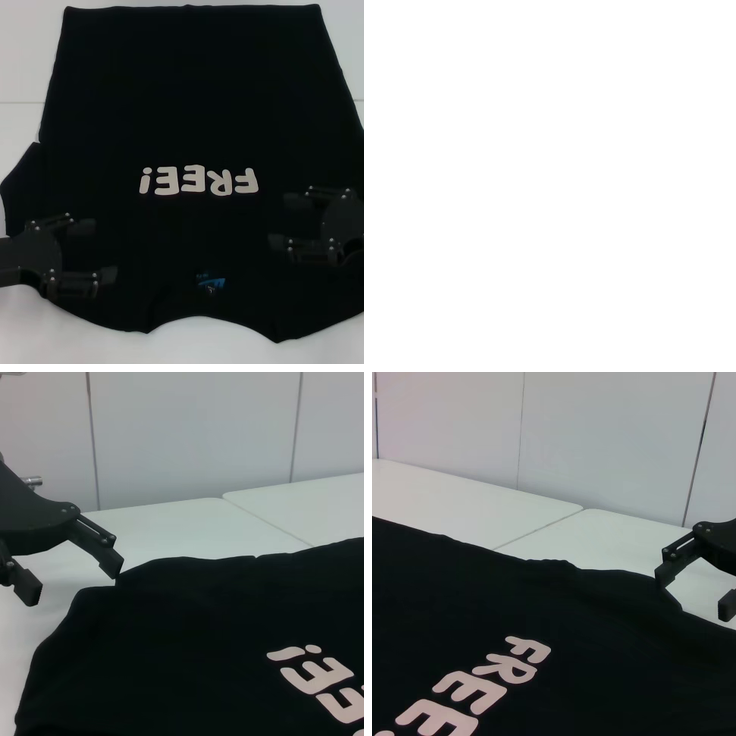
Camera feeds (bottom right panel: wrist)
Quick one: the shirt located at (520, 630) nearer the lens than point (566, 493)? yep
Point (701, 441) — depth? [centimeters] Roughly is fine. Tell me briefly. The z-distance from the camera to point (701, 441) is 80 cm.
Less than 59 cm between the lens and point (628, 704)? yep
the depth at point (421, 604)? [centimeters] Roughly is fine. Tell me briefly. The range from the camera to point (421, 604) is 49 cm.
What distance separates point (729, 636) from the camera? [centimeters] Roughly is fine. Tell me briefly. The distance between the lens and point (729, 636) is 46 cm.
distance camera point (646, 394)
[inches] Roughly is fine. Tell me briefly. Looking through the camera, point (646, 394) is about 32 in away.
